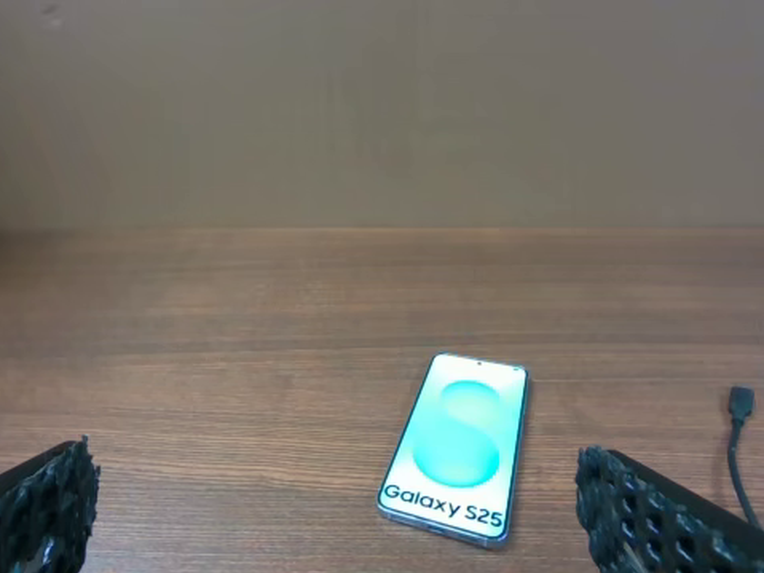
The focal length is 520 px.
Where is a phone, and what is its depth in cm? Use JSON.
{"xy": [450, 476], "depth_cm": 29.6}
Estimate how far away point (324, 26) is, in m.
0.543
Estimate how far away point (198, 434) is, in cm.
33.9
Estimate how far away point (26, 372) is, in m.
0.410
